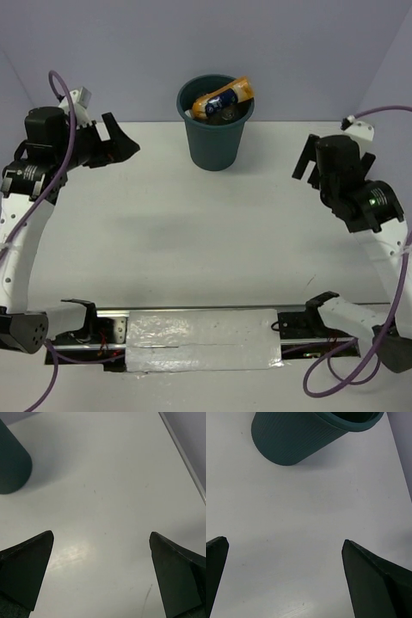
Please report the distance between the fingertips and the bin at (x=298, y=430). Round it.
30 cm
